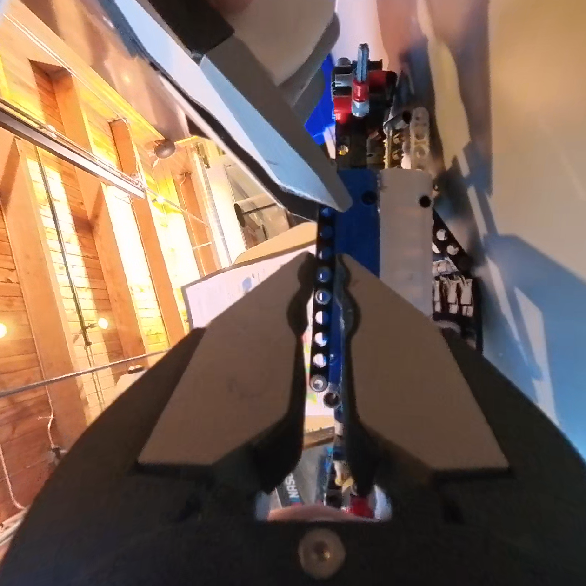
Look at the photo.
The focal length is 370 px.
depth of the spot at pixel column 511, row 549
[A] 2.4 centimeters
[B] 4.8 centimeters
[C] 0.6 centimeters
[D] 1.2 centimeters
B
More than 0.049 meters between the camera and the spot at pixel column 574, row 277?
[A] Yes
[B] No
A
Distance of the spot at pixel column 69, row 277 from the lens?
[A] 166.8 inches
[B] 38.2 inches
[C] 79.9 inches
A
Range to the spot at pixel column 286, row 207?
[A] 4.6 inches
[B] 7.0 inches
B
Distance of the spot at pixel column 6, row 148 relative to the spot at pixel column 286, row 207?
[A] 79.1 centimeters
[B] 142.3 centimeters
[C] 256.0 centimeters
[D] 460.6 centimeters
D
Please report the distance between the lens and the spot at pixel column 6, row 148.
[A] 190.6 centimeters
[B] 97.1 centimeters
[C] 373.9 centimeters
C
